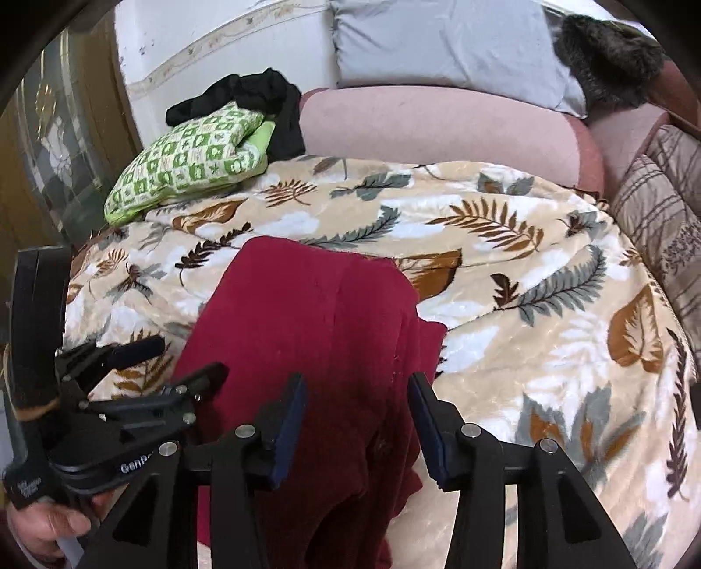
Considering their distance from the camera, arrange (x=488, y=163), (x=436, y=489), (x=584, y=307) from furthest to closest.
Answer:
(x=488, y=163) > (x=584, y=307) > (x=436, y=489)

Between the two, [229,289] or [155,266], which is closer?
[229,289]

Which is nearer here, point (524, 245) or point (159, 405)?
point (159, 405)

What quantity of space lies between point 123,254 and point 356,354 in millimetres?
574

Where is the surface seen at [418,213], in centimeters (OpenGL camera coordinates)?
(9.7, 14.2, -37.2)

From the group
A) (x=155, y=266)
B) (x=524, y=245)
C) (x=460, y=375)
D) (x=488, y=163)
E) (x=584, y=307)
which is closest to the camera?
(x=460, y=375)

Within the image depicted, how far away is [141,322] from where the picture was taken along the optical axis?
27.6 cm

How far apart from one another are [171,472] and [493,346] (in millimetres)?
245

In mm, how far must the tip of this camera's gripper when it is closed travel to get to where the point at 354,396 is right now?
27

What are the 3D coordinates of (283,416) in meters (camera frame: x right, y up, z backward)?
(-0.023, -0.036, -0.084)

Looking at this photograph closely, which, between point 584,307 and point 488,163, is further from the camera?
point 488,163

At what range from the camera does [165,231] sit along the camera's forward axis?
44.1 cm

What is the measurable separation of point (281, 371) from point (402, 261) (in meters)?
0.202

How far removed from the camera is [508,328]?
232 millimetres

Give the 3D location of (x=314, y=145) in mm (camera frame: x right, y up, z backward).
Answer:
(-82, 355, -503)

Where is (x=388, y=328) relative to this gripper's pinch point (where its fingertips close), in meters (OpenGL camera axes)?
(0.022, 0.025, -0.042)

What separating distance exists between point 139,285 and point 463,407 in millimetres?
453

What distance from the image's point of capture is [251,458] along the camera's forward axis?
2.65 inches

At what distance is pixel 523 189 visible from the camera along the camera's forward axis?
0.407 metres

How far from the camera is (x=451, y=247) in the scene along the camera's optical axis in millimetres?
320

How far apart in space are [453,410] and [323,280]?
15.1cm

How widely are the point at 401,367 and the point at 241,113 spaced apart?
663mm

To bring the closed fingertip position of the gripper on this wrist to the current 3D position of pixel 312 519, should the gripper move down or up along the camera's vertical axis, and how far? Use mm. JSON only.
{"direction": "down", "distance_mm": 62}

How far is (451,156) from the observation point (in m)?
0.437

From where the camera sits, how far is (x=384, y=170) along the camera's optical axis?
0.479m

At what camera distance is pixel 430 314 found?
0.253 meters

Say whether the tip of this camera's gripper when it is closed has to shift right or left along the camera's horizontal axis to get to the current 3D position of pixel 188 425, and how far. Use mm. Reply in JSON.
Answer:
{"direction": "left", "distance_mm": 78}
